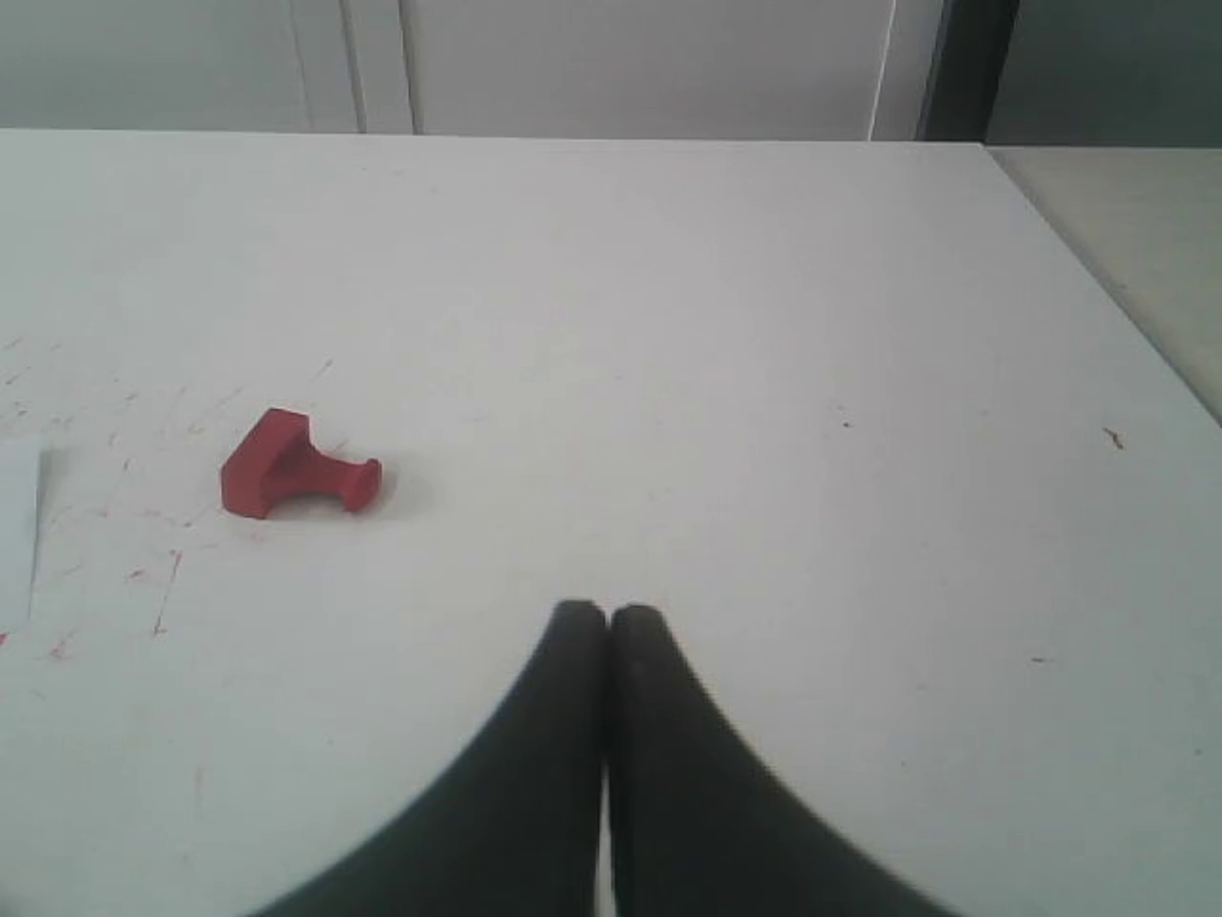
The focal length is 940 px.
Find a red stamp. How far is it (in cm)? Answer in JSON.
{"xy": [291, 469], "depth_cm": 36.6}
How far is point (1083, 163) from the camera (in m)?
0.645
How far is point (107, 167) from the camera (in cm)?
64.3
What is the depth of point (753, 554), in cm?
34.9
